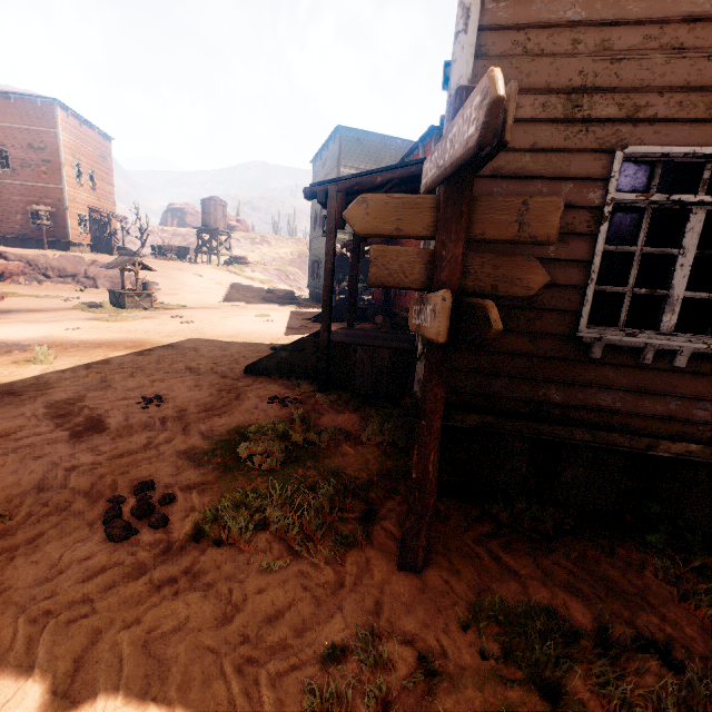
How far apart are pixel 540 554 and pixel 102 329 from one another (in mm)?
12664

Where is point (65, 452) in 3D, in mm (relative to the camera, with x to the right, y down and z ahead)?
(-3374, 1116, 4129)

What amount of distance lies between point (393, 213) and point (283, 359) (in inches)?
216

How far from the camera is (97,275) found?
2392 centimetres

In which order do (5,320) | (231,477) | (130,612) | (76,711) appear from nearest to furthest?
(76,711) → (130,612) → (231,477) → (5,320)

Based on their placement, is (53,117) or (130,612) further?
(53,117)

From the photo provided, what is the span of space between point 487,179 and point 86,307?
18.3 m

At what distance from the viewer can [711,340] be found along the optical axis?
2.92 meters

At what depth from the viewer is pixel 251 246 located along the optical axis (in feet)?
165

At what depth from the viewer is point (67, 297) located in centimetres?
1866

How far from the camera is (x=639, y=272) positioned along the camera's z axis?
31.9ft

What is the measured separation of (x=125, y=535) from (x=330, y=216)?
524cm

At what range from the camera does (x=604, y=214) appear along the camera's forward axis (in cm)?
289

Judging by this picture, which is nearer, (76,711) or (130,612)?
(76,711)

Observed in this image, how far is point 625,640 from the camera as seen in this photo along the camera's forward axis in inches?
90.4

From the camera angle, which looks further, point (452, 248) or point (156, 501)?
point (156, 501)

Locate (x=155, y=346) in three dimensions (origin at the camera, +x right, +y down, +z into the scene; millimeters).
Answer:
(-5354, -252, 9492)

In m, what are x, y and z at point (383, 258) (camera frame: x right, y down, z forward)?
(0.18, -0.64, 2.34)

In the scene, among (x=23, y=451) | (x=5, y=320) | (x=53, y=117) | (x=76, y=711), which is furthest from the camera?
(x=53, y=117)

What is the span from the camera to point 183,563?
2650 millimetres

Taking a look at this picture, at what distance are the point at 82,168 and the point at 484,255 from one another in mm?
40060

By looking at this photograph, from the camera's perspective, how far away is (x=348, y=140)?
2225 cm

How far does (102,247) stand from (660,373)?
1574 inches
